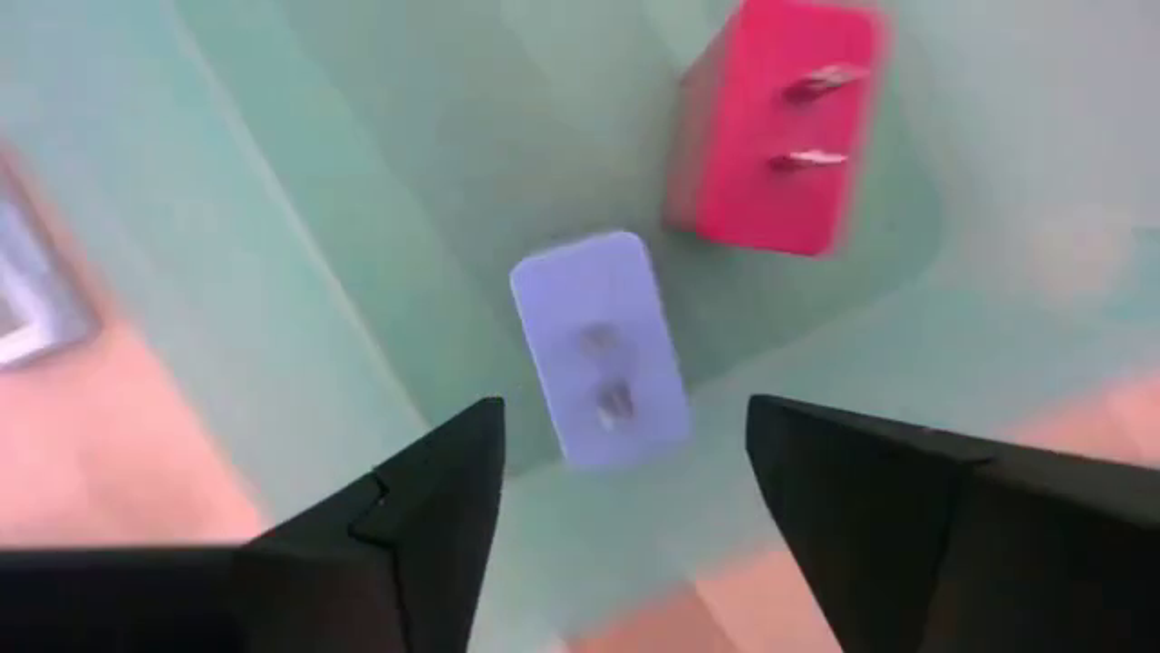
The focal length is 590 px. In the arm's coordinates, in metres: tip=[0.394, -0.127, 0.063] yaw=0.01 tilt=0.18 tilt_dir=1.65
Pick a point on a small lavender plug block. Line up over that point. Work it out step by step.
Small lavender plug block: at (599, 350)
Spot straight below the gripper: (631, 403)
Offset right in the picture ≈ -0.007 m
Offset up in the picture ≈ 0.011 m
Picture right, in the arm's axes = (cos(yaw), sin(yaw)) = (cos(0.01), sin(0.01)) = (1.000, 0.010)
Picture up, in the arm's axes = (-sin(yaw), cos(yaw)) = (-0.010, 1.000)
Move = offset right × picture right + offset up × picture up = -0.007 × (1.000, 0.010) + 0.011 × (-0.010, 1.000) = (-0.007, 0.011) m
Goal = tip + move = (0.394, -0.127) + (-0.007, 0.011) = (0.387, -0.116) m
Length of the move = √((-0.007)² + 0.011²) = 0.013 m
Already lined up (within 0.02 m)? 0.013 < 0.02, so yes
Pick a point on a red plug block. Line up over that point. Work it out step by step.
Red plug block: at (778, 127)
Spot straight below the gripper: (631, 403)
Offset right in the picture ≈ 0.027 m
Offset up in the picture ≈ 0.055 m
Picture right, in the arm's axes = (cos(yaw), sin(yaw)) = (cos(0.01), sin(0.01)) = (1.000, 0.010)
Picture up, in the arm's axes = (-sin(yaw), cos(yaw)) = (-0.010, 1.000)
Move = offset right × picture right + offset up × picture up = 0.027 × (1.000, 0.010) + 0.055 × (-0.010, 1.000) = (0.026, 0.055) m
Goal = tip + move = (0.394, -0.127) + (0.026, 0.055) = (0.420, -0.072) m
Length of the move = √(0.026² + 0.055²) = 0.061 m
Already lined up (within 0.02 m)? 0.061 ≥ 0.02, so no
